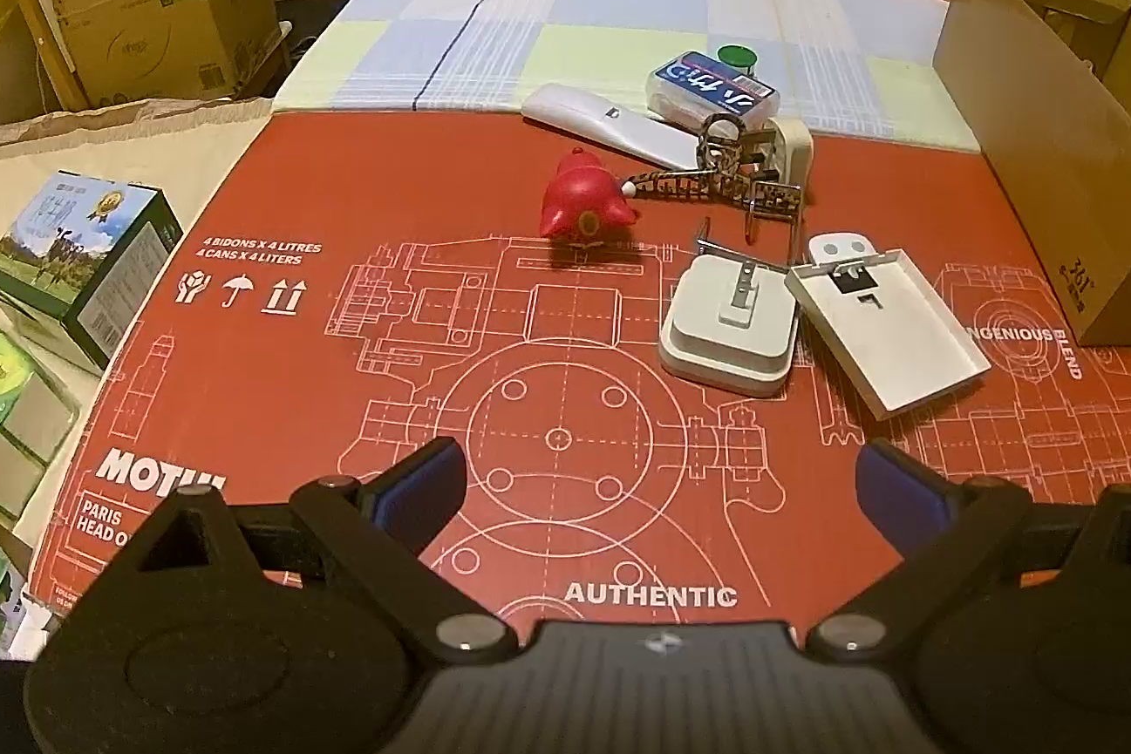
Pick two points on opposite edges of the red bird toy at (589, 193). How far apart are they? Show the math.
Actual size ≈ 4.1 cm
Edge pixels: (545, 192), (621, 195)
Size in pixels = sqrt((621 - 545)^2 + (195 - 192)^2) = 76 px
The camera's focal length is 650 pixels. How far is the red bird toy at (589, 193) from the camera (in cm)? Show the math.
Depth = focal length * actual size / size in pixels = 650 * 4.1 / 76 = 35.1 cm
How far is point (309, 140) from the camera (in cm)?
42.5
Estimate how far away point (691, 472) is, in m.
0.282
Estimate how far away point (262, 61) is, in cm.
111.0
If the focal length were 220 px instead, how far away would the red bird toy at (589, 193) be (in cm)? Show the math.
Depth = focal length * actual size / size in pixels = 220 * 4.1 / 76 = 11.9 cm
